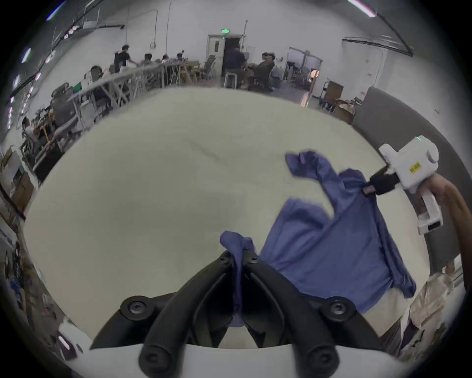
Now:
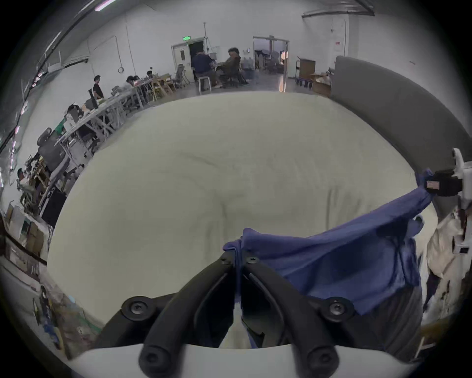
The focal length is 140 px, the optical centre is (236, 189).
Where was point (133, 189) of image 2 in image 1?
[126, 171]
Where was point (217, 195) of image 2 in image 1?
[224, 208]
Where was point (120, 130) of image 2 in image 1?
[135, 102]
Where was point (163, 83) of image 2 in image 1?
[190, 69]
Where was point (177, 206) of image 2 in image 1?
[172, 208]
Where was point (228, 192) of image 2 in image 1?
[239, 207]
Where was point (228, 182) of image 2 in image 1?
[242, 194]
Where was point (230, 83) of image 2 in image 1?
[255, 86]
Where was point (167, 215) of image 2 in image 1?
[157, 216]
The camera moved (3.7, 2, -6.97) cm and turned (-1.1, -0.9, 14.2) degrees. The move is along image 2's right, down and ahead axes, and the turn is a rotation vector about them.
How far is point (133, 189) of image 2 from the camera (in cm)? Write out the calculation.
Match in image 1: (126, 171)
Lens distortion: too large to triangulate
Depth by eye ≈ 36.8 cm
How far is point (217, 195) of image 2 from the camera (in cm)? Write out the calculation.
Match in image 1: (224, 208)
Lens distortion: small
With the camera's turn undone = (224, 208) rotated by (1.1, 0.9, -14.2) degrees = (231, 207)
Shift in x = 231 - 217 = 14 px
Pixels from centre = 231 - 236 = -5 px
Depth = (focal length * move right - pixels from centre * move ahead) / shift = (140 * 3.7 - (-5) * (-6.97)) / 14 = (518 - 34.85) / 14 = 483.15 / 14 = 34.5 cm
